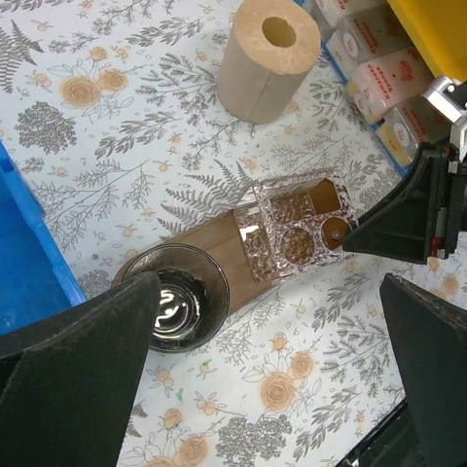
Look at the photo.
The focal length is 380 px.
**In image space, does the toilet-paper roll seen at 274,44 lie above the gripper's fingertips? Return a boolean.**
True.

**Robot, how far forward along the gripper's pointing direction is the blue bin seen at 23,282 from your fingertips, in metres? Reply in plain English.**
The along-axis distance from the fingertips to the blue bin seen at 23,282 works out to 0.120 metres.

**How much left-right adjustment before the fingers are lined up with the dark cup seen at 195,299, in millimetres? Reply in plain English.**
For the fingers to line up with the dark cup seen at 195,299, the hand should shift 68 millimetres left.

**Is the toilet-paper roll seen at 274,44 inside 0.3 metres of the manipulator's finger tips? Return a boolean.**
False

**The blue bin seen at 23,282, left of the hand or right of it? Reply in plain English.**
To reach the blue bin seen at 23,282, the hand has to go left.

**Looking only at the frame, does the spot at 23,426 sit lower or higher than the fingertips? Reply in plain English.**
In the frame, the spot at 23,426 appears lower than the fingertips.

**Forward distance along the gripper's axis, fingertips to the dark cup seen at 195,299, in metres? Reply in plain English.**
Counting only the direction the gripper points, the dark cup seen at 195,299 is ahead of the jaw tips by 0.087 metres.

